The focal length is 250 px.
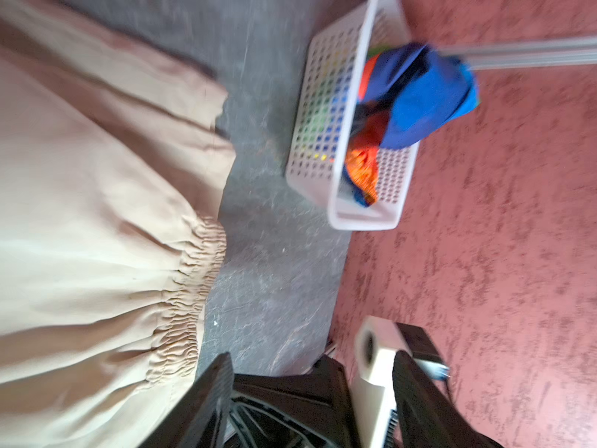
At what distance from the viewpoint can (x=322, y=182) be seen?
293mm

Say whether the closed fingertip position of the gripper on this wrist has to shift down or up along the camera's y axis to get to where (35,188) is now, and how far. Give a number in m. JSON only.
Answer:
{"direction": "up", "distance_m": 0.066}

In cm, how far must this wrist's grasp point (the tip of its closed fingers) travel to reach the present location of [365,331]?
9.5

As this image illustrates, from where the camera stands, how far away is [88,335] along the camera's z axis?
0.173 m

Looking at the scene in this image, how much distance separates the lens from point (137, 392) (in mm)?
196

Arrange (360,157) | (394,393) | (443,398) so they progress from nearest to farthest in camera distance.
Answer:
(443,398), (394,393), (360,157)

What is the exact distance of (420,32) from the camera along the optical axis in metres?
0.527

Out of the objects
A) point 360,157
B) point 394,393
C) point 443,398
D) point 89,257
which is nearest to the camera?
point 443,398

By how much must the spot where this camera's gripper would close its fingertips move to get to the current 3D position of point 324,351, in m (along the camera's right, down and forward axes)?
(0.066, 0.266, 0.574)

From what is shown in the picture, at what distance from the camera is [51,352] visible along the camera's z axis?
0.521 ft

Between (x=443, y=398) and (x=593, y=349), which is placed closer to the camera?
(x=443, y=398)

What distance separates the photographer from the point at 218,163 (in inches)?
10.74

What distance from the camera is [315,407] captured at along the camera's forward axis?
7.15 inches

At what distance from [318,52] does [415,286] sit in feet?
1.702

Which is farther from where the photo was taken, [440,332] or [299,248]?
[440,332]

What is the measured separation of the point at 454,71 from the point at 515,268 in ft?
1.384

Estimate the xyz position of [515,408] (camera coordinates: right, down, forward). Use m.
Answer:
(0.445, 0.353, 0.490)

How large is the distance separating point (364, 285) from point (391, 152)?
33.0 cm

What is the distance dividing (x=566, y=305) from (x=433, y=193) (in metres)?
0.315

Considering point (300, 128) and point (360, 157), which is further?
point (360, 157)

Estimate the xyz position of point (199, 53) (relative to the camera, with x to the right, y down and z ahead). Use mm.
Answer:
(-88, -144, 232)

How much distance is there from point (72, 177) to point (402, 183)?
541 millimetres

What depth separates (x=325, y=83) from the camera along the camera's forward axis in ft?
1.000

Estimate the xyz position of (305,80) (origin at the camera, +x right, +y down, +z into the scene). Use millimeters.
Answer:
(10, -182, 340)

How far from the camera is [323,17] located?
1.171ft

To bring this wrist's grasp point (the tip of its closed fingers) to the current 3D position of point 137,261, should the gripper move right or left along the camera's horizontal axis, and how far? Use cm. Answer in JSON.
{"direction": "left", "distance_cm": 11.0}

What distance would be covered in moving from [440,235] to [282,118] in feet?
1.497
